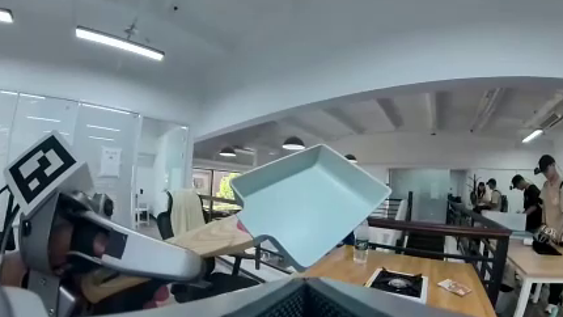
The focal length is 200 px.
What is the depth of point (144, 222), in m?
4.052
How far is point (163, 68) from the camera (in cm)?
280.7
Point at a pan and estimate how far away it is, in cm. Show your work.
Position in the image: (308, 195)
Edges: (275, 161), (342, 238)
Span in the image = √((342 − 275)² + (238 − 161)²) = 102 px
Actual span ≈ 15.8 cm
Distance from the camera = focal length × actual span ÷ span in the image = 200 × 15.8 ÷ 102 = 31.0 cm
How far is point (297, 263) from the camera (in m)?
0.219
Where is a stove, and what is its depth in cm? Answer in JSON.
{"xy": [398, 283], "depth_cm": 75.0}
